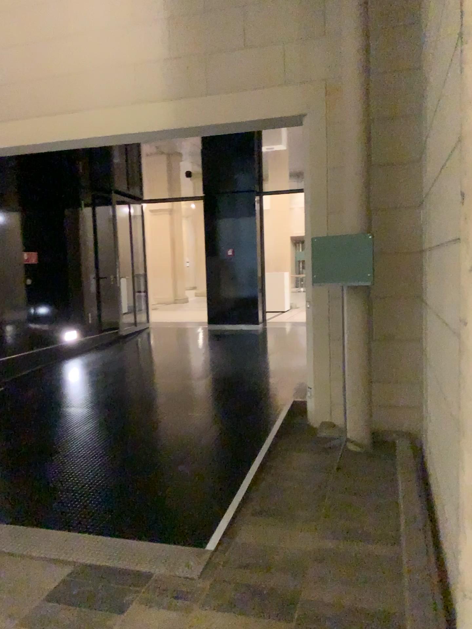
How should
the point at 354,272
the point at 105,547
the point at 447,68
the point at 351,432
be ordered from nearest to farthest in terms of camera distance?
the point at 447,68
the point at 105,547
the point at 354,272
the point at 351,432

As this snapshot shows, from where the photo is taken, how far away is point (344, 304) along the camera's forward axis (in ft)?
14.3

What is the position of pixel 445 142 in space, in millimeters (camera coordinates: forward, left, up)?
(2523, -1001, 819)

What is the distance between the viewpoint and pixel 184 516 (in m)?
3.27

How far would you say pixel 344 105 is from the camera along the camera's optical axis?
4250 millimetres

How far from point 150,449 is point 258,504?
1.15 metres

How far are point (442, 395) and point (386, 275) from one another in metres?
2.37

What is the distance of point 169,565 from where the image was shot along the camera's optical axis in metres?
2.78

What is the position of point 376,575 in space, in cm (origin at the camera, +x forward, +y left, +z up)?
(263, -70, -131)

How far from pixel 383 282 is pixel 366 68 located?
1.83 meters

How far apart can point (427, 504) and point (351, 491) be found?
0.57m

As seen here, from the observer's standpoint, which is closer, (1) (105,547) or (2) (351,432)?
(1) (105,547)

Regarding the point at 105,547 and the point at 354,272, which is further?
the point at 354,272

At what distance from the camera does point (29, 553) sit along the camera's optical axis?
291 cm

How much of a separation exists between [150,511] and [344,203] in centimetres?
274

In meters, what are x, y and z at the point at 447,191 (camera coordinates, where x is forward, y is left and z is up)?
(2.21, -0.89, 0.51)

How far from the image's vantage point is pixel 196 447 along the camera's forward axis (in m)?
4.28

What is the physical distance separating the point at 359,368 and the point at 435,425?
4.97ft

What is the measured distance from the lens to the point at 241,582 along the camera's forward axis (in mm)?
2617

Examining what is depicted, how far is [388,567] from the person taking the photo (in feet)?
8.77

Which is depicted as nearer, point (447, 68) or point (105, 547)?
point (447, 68)

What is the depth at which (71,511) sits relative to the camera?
10.9 ft

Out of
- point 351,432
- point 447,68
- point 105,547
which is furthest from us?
point 351,432
